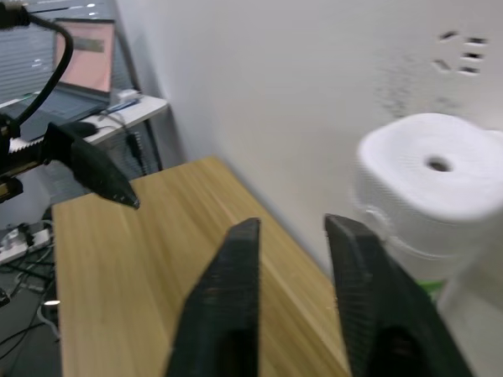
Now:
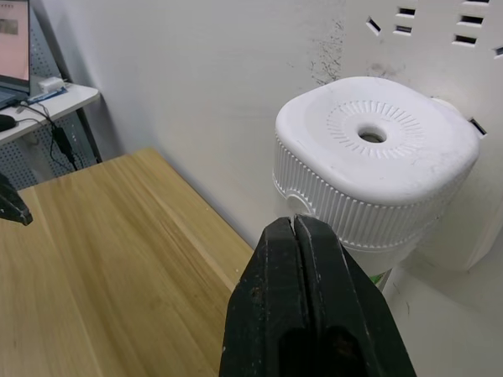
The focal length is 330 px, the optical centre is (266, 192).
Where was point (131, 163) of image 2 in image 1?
[197, 169]
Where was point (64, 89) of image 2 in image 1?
[137, 100]
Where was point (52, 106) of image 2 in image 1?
[127, 115]
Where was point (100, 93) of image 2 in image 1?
[168, 104]
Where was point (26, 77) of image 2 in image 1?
[107, 89]
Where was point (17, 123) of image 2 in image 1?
[98, 129]
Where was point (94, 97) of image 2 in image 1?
[163, 108]
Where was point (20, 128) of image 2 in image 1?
[101, 134]
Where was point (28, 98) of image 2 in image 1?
[108, 108]
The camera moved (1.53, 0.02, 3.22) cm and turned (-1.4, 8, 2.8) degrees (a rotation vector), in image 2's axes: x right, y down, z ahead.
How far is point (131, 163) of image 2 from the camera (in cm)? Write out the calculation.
In image 1: (197, 169)
Lens distortion: small
Corrected for the turn = (197, 169) rotated by (1.4, -8, -2.8) degrees = (146, 164)
Shift in x = 146 − 131 = 15 px
Pixels from centre = 146 − 266 = -120 px
Depth = (focal length × move right − pixels from centre × move ahead) ÷ shift = (330 × 1.53 − (-120) × 3.22) ÷ 15 = (504.9 − (-386.4)) ÷ 15 = 891.3 ÷ 15 = 59.4 cm
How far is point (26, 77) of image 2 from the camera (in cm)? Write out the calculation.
In image 1: (107, 89)
Lens distortion: too large to triangulate
Depth by eye ≈ 85.9 cm
